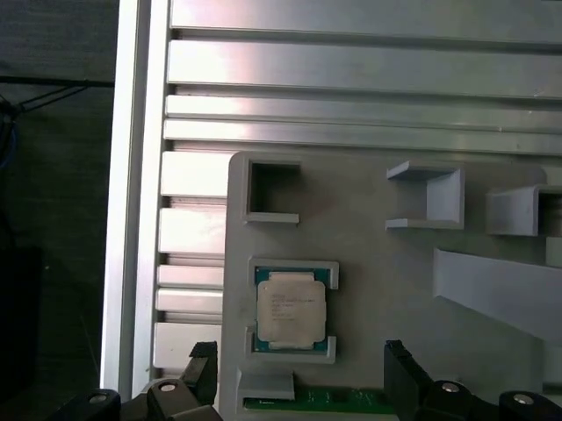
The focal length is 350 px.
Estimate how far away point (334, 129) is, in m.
0.245
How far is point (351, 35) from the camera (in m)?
0.246
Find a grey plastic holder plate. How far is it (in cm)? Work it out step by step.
Position in the image: (342, 197)
Edge pixels: (382, 151), (382, 384)
Apparent span = 384 - 151 = 233 px
True span ≈ 15.9 cm
Distance from the camera = focal length · true span / apparent span = 350 · 15.9 / 233 = 23.9 cm
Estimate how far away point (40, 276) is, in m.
1.080
